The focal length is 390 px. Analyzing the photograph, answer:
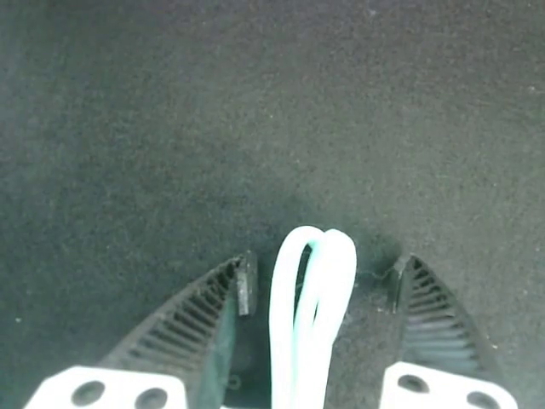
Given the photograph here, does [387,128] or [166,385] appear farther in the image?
[387,128]

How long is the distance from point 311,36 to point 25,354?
0.17 m

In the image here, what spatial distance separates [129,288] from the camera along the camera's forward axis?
0.483 feet

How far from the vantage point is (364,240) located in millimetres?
147

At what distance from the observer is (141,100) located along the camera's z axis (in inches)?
6.10

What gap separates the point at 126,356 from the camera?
0.281 ft

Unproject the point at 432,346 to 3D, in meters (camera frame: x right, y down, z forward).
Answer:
(0.036, 0.032, 0.086)

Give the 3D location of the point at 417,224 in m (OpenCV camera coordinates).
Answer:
(0.057, 0.009, 0.148)

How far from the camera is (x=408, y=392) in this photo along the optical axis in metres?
0.07

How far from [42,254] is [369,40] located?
153 mm

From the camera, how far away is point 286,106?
0.504 feet

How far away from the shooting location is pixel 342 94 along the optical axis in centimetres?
15.4

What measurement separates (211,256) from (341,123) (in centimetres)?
7.3

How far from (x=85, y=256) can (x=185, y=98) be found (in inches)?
2.87

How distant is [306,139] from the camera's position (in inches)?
5.99

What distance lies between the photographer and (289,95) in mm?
154

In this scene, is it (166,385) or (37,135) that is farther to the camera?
(37,135)

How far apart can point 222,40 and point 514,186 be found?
0.421 ft

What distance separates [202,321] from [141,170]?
0.08 metres

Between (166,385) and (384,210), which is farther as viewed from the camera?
(384,210)

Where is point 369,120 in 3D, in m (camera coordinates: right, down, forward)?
(0.039, -0.031, 0.152)
